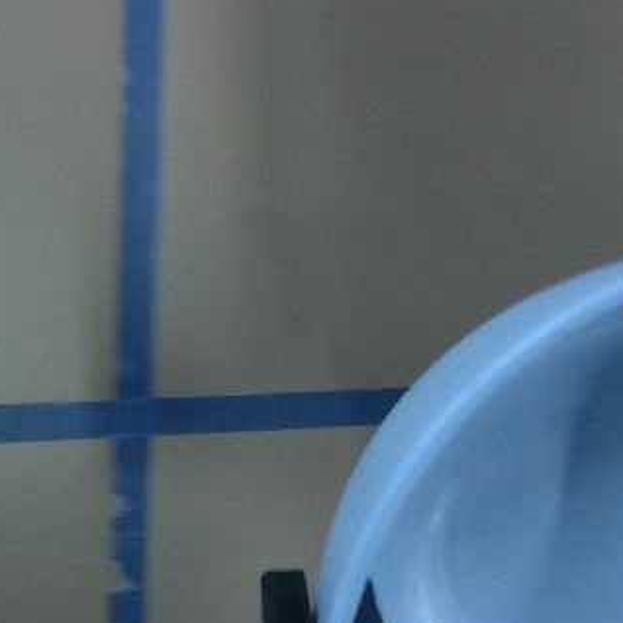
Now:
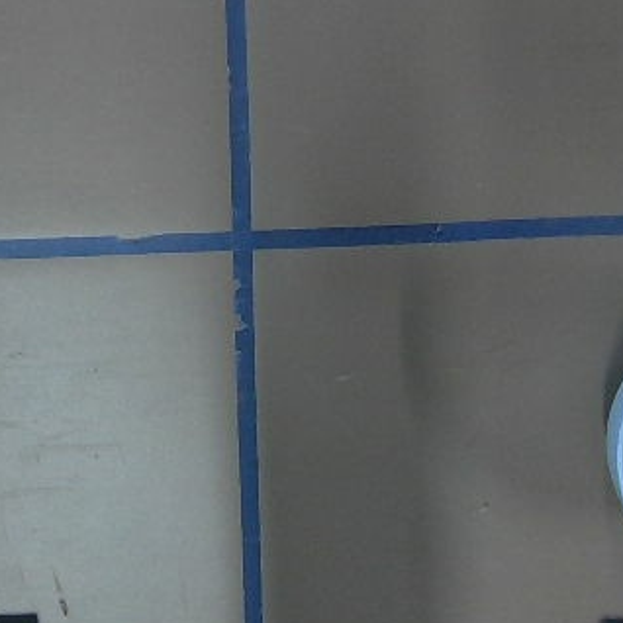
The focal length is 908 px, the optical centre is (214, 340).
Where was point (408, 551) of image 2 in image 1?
out of view
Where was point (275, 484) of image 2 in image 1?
out of view
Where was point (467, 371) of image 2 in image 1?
out of view
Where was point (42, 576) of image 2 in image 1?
out of view
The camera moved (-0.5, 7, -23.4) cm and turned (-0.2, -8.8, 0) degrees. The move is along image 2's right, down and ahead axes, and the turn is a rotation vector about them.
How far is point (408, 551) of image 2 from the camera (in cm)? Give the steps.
Same point in image 1: out of view, so can't triangulate
Estimated depth ≈ 49.5 cm
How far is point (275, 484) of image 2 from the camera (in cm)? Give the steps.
Same point in image 1: out of view, so can't triangulate
Estimated depth ≈ 48.9 cm
